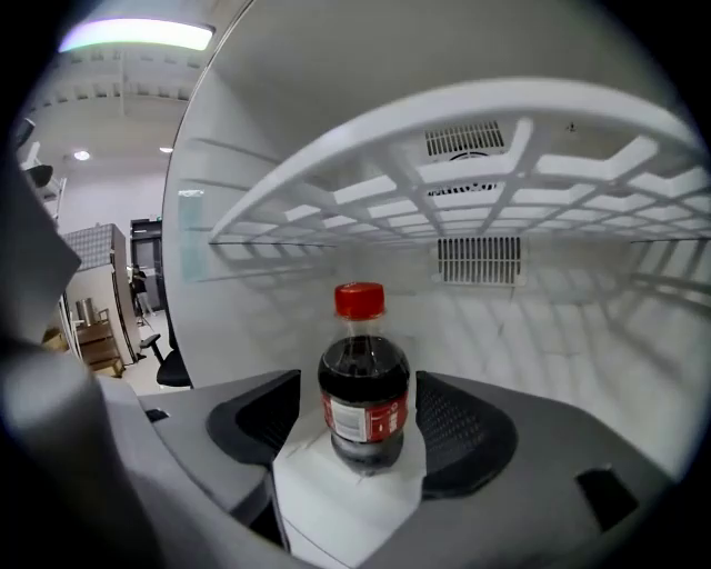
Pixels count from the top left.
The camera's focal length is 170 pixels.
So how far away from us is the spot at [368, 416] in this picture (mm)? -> 81
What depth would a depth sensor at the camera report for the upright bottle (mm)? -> 85
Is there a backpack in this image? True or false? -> false
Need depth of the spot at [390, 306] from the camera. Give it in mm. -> 226
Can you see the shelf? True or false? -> true
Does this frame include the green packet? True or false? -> false
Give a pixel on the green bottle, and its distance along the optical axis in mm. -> no green bottle in this image
